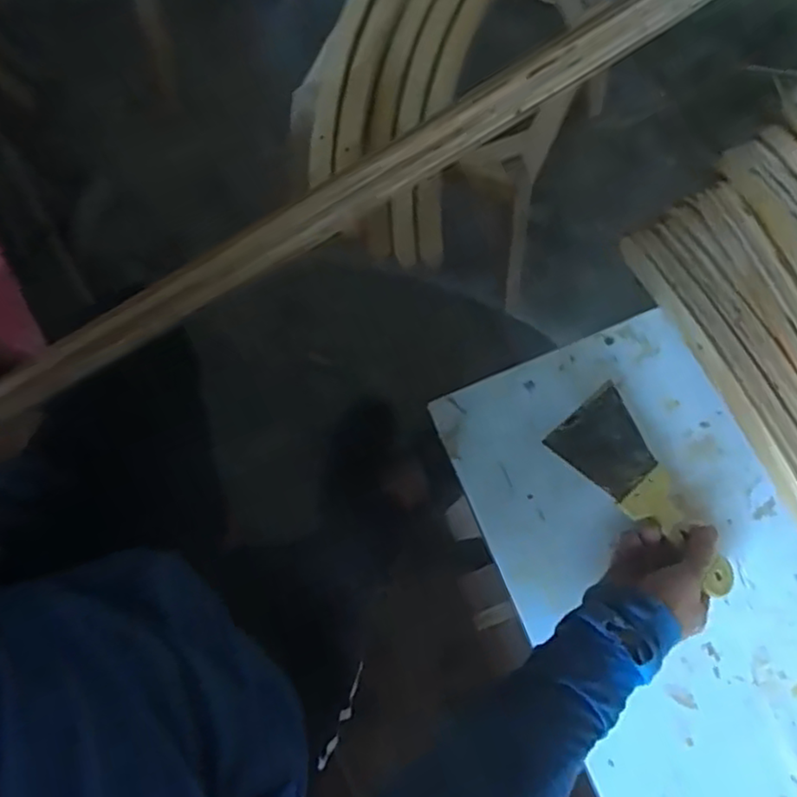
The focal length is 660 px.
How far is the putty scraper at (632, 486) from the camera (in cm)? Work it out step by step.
Endpoints: (565, 419), (733, 587)
True size ≈ 21.1 cm
Size in pixels = sqrt((733 - 565)^2 + (587 - 419)^2) = 238 px
Distance = focal length * true size / size in pixels = 660 * 21.1 / 238 = 58.5 cm
